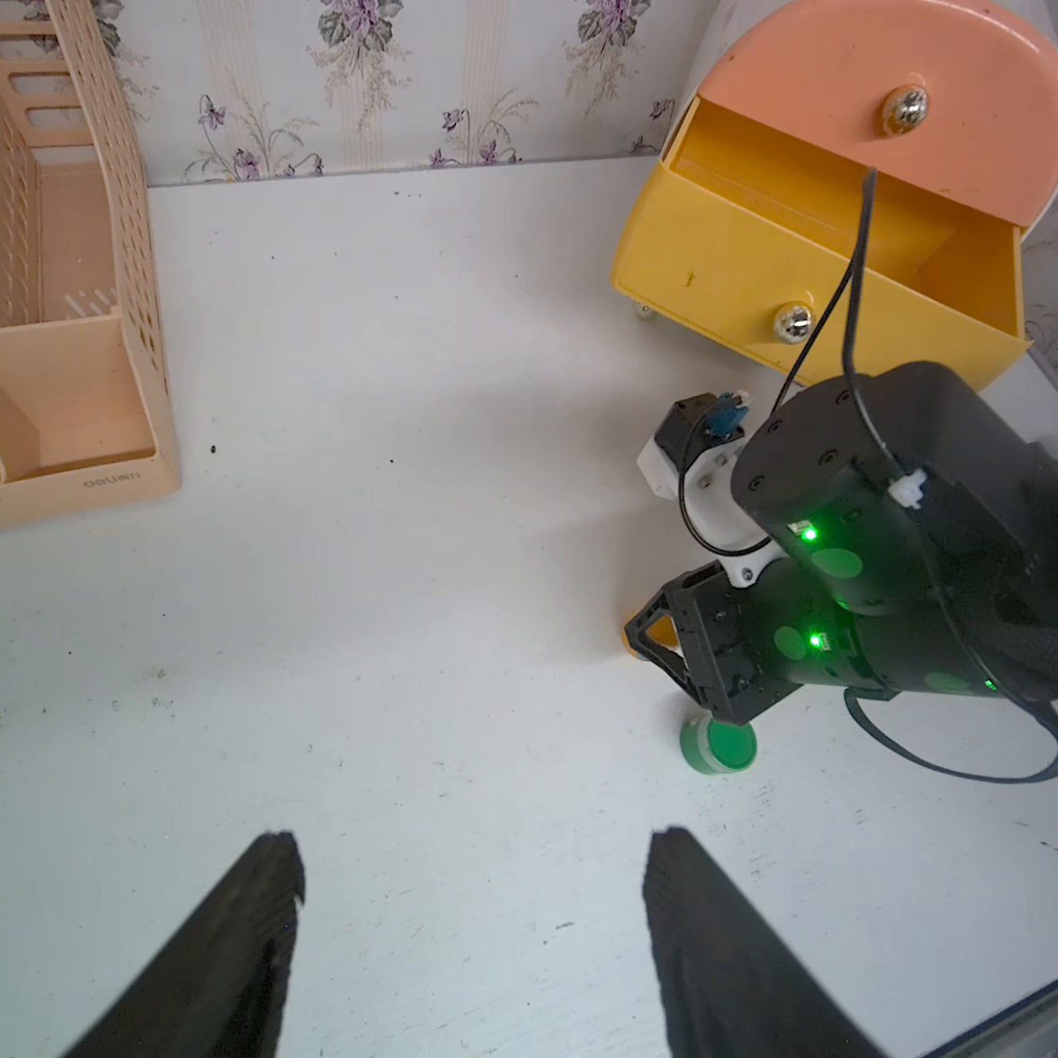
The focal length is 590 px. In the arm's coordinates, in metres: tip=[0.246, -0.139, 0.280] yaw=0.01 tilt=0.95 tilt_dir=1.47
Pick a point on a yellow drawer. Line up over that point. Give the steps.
Yellow drawer: pixel (738, 236)
Spot straight below the gripper: (402, 848)
Error right in the picture ≈ 0.165 m
Error up in the picture ≈ 0.287 m
Picture right, in the arm's axes = (cos(yaw), sin(yaw)) = (cos(0.01), sin(0.01)) = (1.000, 0.010)
Picture up, in the arm's axes = (-sin(yaw), cos(yaw)) = (-0.010, 1.000)
Move = error right × picture right + error up × picture up = 0.165 × (1.000, 0.010) + 0.287 × (-0.010, 1.000) = (0.162, 0.289) m
Target = tip + move = (0.246, -0.139) + (0.162, 0.289) = (0.408, 0.150) m
Distance to move = √(0.162² + 0.289²) = 0.331 m
Lined up before moving (within 0.02 m)? 0.331 ≥ 0.02, so no
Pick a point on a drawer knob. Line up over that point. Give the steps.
Drawer knob: pixel (908, 100)
Spot straight below the gripper: (402, 848)
Error right in the picture ≈ 0.244 m
Error up in the picture ≈ 0.338 m
Picture right, in the arm's axes = (cos(yaw), sin(yaw)) = (cos(0.01), sin(0.01)) = (1.000, 0.010)
Picture up, in the arm's axes = (-sin(yaw), cos(yaw)) = (-0.010, 1.000)
Move = error right × picture right + error up × picture up = 0.244 × (1.000, 0.010) + 0.338 × (-0.010, 1.000) = (0.241, 0.340) m
Target = tip + move = (0.246, -0.139) + (0.241, 0.340) = (0.487, 0.201) m
Distance to move = √(0.241² + 0.340²) = 0.417 m
Lined up before moving (within 0.02 m)? 0.417 ≥ 0.02, so no
